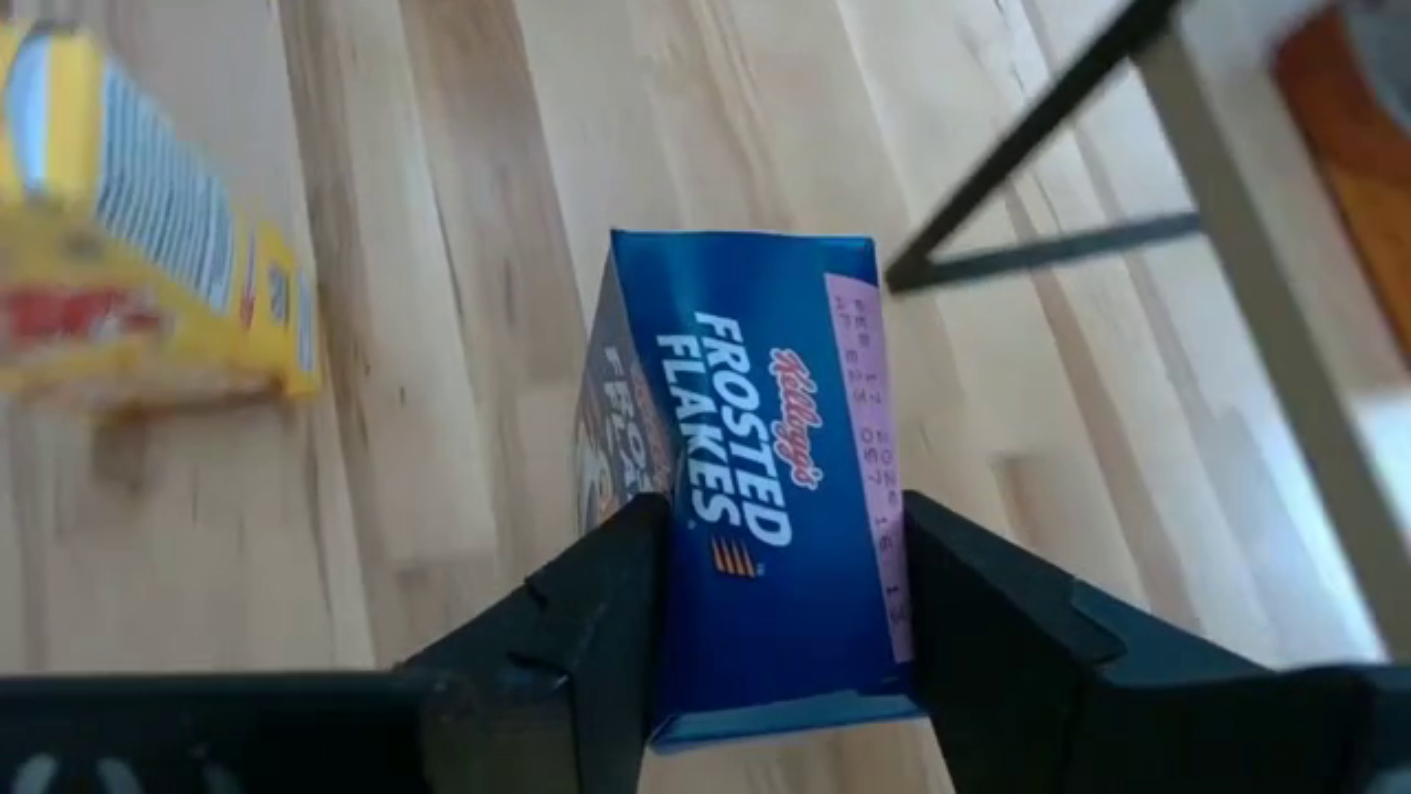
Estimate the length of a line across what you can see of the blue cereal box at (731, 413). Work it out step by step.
Physical size ≈ 6.8 cm
Endpoints: (714, 232), (762, 732)
Apparent size = sqrt((762 - 714)^2 + (732 - 232)^2) = 502 px
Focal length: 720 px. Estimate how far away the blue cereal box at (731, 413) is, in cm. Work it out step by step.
Distance = focal length * physical size / apparent size = 720 * 6.8 / 502 = 9.8 cm
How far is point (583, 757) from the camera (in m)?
0.06
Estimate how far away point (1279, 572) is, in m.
0.28
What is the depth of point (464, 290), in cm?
25.8
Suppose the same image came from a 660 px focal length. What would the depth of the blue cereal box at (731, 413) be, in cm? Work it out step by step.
Distance = focal length * physical size / apparent size = 660 * 6.8 / 502 = 8.9 cm
